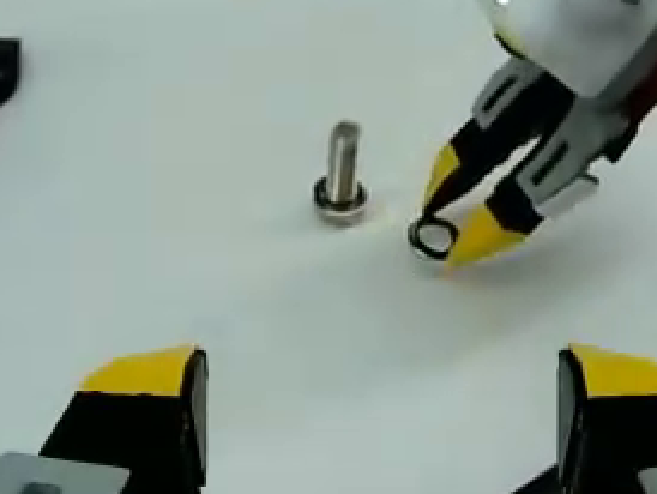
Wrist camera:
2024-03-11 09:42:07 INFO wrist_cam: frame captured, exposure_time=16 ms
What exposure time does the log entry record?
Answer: 16 ms
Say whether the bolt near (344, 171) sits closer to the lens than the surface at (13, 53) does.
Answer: Yes
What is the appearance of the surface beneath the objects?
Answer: Plain, smooth and whitish
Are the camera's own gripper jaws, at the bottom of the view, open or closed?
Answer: Open
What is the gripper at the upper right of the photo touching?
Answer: A small ring
